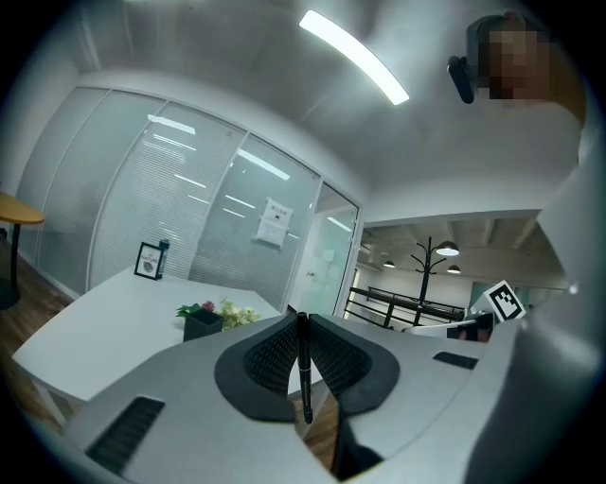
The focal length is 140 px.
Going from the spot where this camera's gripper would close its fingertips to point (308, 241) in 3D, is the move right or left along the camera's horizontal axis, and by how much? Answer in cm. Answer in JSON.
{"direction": "right", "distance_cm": 7.1}

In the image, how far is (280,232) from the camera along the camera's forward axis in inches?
63.80

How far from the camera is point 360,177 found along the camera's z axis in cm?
242.1

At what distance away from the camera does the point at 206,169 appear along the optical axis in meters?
1.19

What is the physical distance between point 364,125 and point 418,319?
2.81 metres

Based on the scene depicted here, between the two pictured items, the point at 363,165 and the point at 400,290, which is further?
the point at 400,290

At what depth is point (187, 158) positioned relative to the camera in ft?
3.52

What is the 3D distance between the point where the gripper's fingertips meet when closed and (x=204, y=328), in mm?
402

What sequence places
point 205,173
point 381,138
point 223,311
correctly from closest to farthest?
point 223,311 → point 205,173 → point 381,138

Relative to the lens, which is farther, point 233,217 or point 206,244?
point 233,217

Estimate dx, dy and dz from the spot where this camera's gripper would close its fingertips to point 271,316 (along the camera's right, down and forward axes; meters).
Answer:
(-0.201, 0.393, 0.706)

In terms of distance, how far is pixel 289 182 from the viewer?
1.68m

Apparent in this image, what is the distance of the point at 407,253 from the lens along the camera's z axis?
4.73 meters

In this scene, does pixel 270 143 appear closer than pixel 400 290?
Yes

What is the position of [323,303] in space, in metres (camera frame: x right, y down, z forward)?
(0.331, 0.962, 2.173)

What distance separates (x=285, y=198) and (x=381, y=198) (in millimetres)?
1722

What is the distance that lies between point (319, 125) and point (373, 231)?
369.3 cm

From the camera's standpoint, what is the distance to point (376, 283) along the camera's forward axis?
5.48m

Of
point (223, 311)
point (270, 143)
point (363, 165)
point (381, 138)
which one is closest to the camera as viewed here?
point (223, 311)

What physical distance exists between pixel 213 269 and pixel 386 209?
2537 millimetres

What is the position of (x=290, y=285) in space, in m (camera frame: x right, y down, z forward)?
(-0.149, 0.493, 1.668)

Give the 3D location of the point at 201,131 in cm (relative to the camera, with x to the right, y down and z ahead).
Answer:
(-109.9, -122.1, 111.4)

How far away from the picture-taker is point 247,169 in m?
1.42

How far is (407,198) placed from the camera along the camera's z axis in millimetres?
1857

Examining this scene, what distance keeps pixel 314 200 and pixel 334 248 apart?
84.8 cm

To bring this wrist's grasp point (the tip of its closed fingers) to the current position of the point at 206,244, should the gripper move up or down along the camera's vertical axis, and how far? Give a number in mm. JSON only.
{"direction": "up", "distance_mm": 50}

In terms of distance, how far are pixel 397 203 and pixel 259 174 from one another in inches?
80.83
